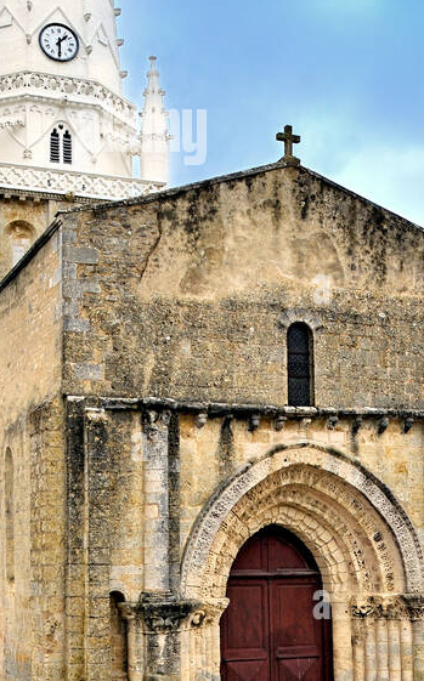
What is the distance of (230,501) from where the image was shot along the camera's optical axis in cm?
1656

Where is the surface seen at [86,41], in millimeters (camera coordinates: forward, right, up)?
(34285, -3562, 8516)

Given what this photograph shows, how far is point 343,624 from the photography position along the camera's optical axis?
18.2 m

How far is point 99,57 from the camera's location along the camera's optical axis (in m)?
34.8

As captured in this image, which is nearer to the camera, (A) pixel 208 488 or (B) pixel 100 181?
(A) pixel 208 488

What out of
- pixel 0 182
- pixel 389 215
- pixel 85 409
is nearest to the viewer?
pixel 85 409

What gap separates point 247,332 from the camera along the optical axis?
17.2 metres

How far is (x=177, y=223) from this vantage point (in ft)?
55.1

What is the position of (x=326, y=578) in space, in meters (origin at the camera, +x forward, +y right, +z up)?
(18.40, 1.63, -3.39)

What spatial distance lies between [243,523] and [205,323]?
2.78m

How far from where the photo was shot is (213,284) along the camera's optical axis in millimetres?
17000

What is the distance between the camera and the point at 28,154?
33267mm

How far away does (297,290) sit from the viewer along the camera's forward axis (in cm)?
1766

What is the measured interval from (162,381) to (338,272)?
11.0 feet

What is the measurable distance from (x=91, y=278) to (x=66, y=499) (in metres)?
2.83

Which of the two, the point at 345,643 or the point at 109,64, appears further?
the point at 109,64

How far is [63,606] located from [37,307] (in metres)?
4.18

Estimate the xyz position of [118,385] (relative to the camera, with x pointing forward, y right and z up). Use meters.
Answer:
(16.07, -1.22, -0.57)

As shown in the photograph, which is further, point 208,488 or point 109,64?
point 109,64

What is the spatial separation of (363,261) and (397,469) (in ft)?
9.89

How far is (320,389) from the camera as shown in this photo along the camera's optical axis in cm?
1761

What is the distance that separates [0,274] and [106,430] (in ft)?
53.4

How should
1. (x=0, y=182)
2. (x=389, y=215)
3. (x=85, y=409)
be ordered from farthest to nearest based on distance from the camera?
(x=0, y=182) > (x=389, y=215) > (x=85, y=409)
